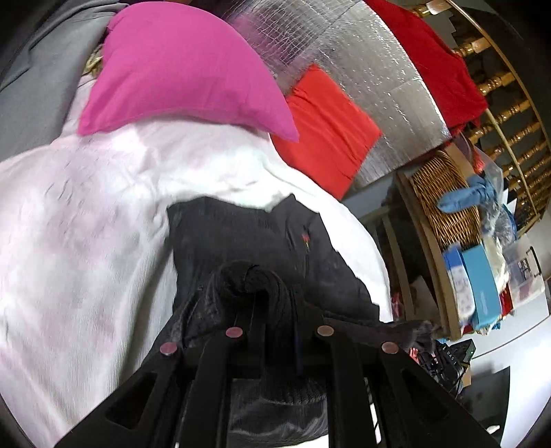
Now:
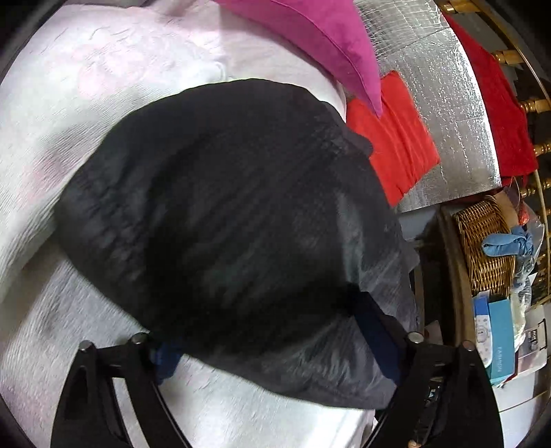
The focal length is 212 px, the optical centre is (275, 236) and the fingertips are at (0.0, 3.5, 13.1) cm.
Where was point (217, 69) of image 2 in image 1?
[148, 193]
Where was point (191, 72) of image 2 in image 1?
[134, 211]
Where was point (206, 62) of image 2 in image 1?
[138, 181]
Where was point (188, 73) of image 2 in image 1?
[132, 214]
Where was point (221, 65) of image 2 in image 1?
[148, 179]
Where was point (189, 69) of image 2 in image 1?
[131, 208]
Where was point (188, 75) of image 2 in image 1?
[132, 217]
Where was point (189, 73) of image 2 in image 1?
[133, 213]
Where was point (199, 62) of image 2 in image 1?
[133, 188]
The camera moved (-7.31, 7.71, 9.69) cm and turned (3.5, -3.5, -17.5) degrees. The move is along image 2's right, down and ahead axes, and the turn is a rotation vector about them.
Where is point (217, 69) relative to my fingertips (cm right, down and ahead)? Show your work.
Same point in image 1: (148, 193)
Lens distortion: too large to triangulate
Depth by eye ≈ 16.2 cm
Right of the camera ≈ -5.9 cm
Down from the camera ≈ -17.2 cm
From the fingertips = (right, down, depth) − fingertips = (-5.9, -17.2, 16.2) − (0.0, 3.5, 13.1) = (-5.9, -20.7, 3.1) cm
Is that point where the fingertips would close? no
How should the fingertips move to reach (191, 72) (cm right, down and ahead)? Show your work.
Same point in image 1: (134, 211)
Lens distortion: too large to triangulate
Depth by eye ≈ 13.5 cm
Right of the camera ≈ -7.4 cm
Down from the camera ≈ -14.6 cm
From the fingertips = (right, down, depth) − fingertips = (-7.4, -14.6, 13.5) − (0.0, 3.5, 13.1) = (-7.4, -18.1, 0.4) cm
Is that point where the fingertips would close? no
